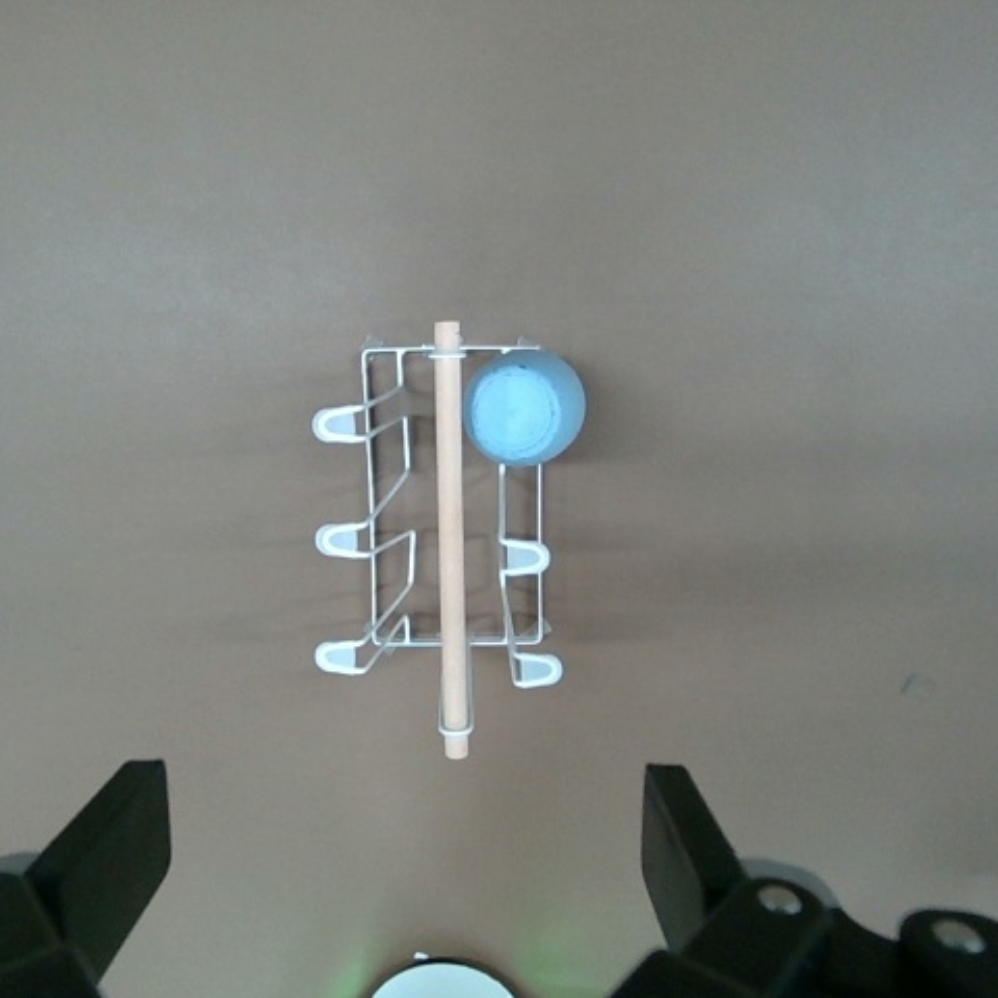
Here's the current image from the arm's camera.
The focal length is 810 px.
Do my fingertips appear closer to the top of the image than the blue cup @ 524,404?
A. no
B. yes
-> A
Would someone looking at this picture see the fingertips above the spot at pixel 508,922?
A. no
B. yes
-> B
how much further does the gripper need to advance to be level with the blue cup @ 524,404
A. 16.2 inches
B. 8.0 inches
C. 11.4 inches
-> C
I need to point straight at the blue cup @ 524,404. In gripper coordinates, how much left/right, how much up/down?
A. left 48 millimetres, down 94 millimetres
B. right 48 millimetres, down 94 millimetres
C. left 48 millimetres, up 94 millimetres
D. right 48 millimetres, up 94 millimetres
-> D
